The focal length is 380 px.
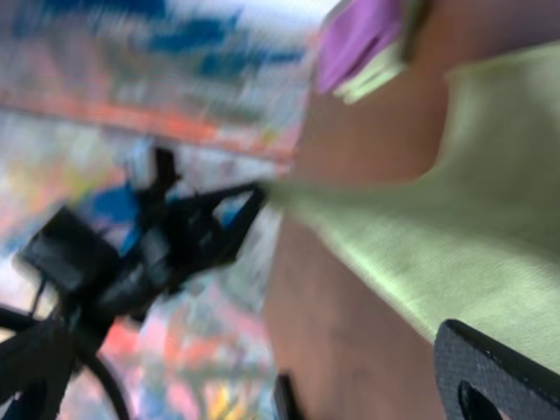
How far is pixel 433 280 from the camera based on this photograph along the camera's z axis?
0.245 metres

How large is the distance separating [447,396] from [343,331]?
1.483 ft

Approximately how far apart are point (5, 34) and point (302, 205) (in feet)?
3.964

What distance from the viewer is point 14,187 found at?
1.122 metres

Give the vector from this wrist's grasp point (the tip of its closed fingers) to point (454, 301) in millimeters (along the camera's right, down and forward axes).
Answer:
(114, 22, 145)

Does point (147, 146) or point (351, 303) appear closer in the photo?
point (147, 146)

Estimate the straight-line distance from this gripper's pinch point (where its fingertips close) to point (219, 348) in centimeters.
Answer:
141.1

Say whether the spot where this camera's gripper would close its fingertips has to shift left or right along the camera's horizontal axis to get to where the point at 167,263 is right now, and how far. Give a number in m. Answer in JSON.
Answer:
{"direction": "left", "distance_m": 0.082}

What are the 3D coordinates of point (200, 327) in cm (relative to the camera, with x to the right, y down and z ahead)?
(-29.4, 43.0, 136.9)

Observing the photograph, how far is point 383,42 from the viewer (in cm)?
46.1

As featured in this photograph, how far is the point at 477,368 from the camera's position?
8.1 cm

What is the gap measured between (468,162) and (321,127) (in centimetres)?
48.9

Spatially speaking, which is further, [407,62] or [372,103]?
[372,103]

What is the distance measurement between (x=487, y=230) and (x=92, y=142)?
116.0 centimetres

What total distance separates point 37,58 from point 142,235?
1073mm

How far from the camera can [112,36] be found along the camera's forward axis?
1070 mm

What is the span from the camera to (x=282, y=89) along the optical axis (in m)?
1.187

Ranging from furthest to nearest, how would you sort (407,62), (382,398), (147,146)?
(407,62) → (382,398) → (147,146)

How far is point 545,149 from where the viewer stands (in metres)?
0.264

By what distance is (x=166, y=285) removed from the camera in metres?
0.292

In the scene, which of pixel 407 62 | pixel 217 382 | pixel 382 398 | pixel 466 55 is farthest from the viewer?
pixel 217 382

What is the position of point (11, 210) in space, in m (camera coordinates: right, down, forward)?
(-0.859, 0.002, 1.135)

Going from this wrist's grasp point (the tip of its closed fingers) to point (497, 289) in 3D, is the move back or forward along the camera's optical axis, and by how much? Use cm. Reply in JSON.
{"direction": "forward", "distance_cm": 13.2}

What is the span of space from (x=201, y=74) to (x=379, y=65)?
0.784 meters

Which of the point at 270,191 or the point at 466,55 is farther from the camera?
the point at 466,55

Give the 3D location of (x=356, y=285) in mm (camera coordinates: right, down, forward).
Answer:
(100, 100, 512)

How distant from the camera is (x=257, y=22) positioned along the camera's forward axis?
1.120 meters
